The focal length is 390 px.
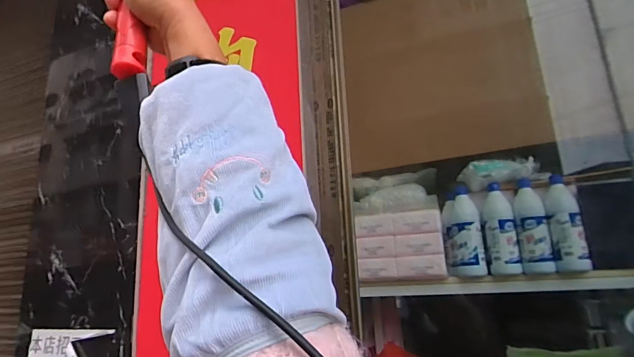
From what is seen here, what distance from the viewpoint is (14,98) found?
2.26 m

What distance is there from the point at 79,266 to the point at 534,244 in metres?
1.14

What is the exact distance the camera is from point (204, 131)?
28.4 cm

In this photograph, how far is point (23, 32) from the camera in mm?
2057

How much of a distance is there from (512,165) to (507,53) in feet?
1.39

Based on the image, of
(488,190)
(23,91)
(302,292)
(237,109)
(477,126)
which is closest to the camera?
(302,292)

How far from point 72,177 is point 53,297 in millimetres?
328

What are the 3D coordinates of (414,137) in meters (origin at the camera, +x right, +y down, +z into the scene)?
(0.406, -0.170, 1.642)

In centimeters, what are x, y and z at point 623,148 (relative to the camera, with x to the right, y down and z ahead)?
(70.6, -6.8, 91.2)

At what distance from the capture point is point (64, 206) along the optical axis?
1104 mm

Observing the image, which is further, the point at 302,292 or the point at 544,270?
the point at 544,270

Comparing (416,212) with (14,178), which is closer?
(416,212)

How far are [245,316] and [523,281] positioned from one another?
2.807ft

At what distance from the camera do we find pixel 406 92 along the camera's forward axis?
1.75 metres

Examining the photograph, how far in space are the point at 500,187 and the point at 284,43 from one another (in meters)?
0.66

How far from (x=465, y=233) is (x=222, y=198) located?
83.4cm

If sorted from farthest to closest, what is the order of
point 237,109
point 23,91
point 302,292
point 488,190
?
point 23,91 → point 488,190 → point 237,109 → point 302,292

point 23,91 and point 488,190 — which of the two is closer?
point 488,190

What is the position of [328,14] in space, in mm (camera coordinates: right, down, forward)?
(32, -453, 1093)

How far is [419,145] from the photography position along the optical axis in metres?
1.60

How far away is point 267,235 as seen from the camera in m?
0.25

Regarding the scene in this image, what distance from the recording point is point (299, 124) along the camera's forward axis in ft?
3.00

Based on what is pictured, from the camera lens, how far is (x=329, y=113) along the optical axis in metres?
1.01
